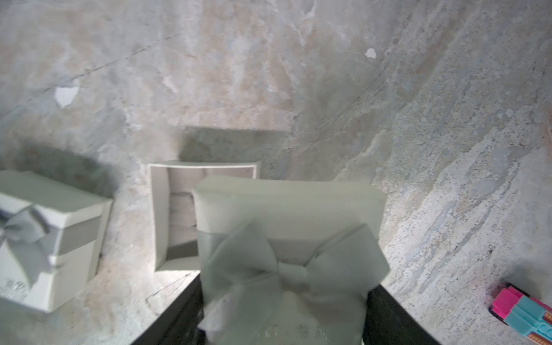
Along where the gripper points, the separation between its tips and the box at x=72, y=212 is 1.7 inches.
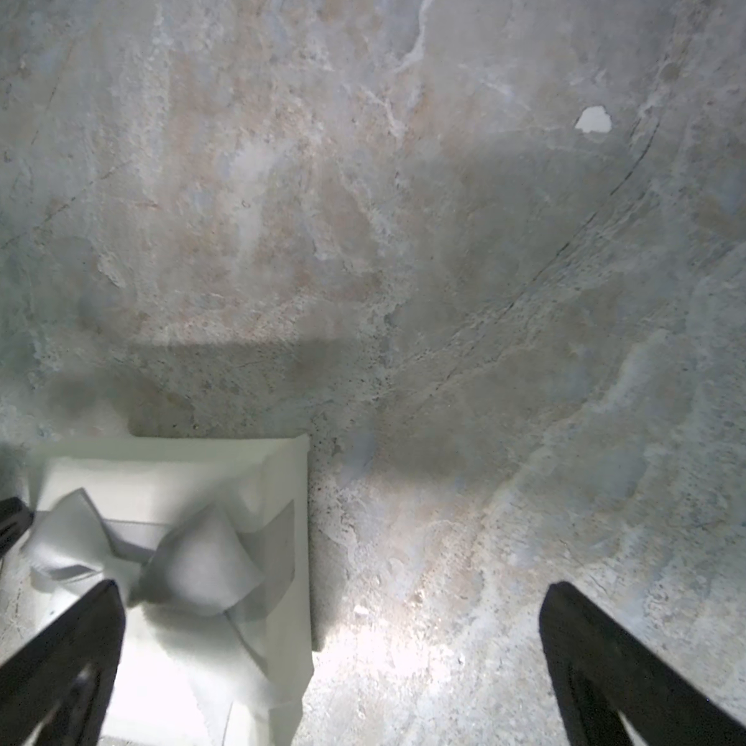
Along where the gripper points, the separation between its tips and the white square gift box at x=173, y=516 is 0.6 inches.
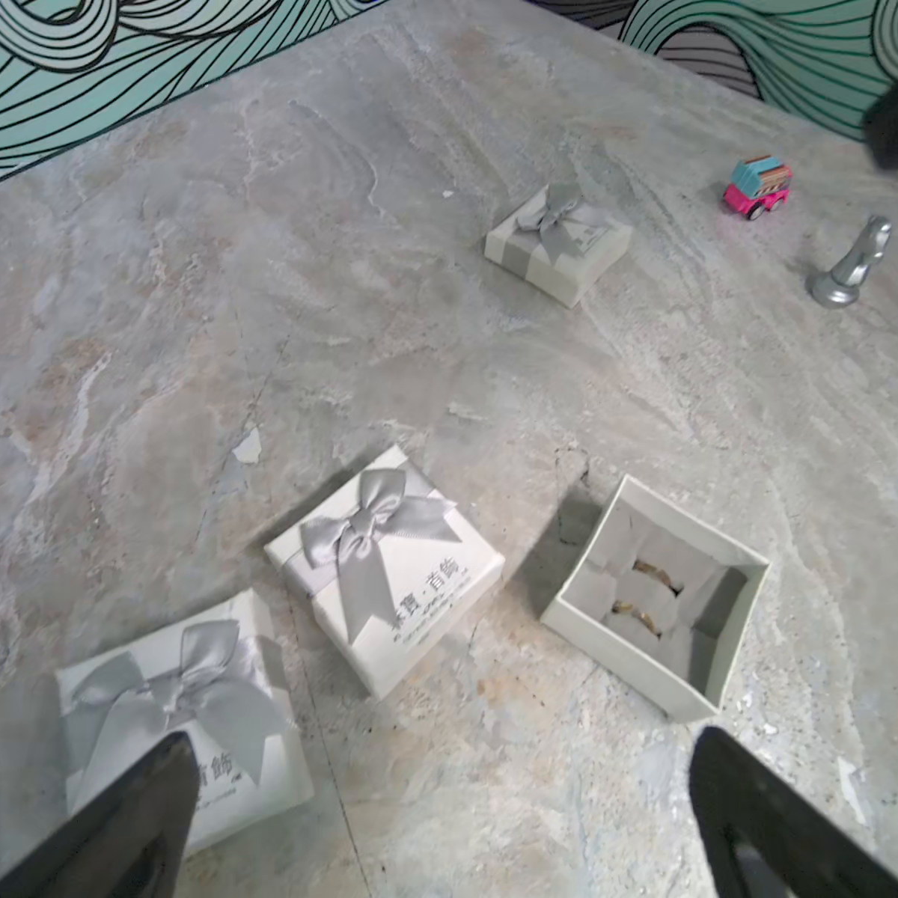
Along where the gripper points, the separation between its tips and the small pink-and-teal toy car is 14.1 inches.
